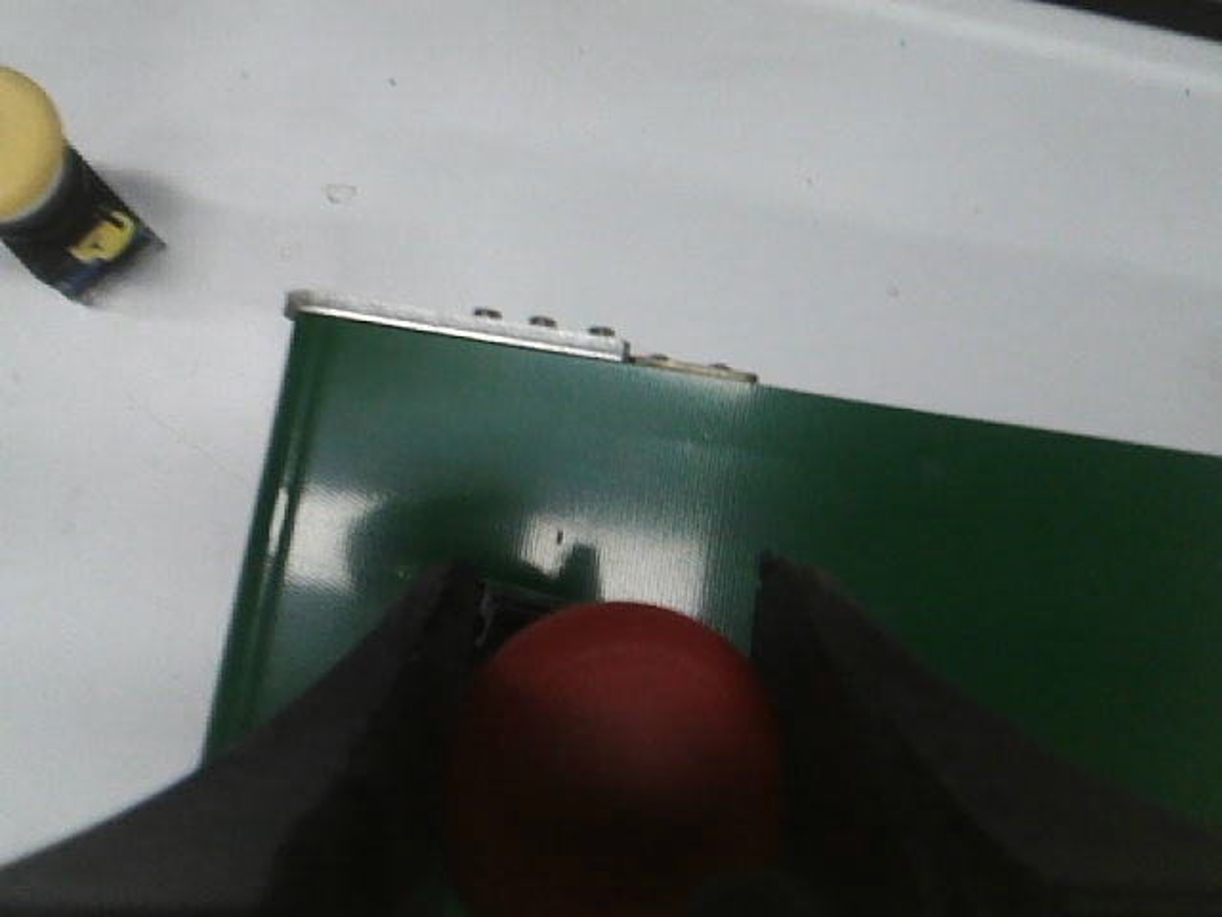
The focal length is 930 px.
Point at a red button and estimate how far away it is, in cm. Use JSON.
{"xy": [615, 736], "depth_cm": 10.0}
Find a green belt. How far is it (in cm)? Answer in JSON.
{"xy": [917, 554], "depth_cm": 22.9}
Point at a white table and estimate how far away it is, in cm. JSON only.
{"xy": [671, 153], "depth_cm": 30.6}
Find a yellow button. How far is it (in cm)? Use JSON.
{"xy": [41, 176], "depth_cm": 20.9}
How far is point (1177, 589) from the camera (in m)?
0.237
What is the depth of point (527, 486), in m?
0.217
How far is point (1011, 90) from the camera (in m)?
0.328
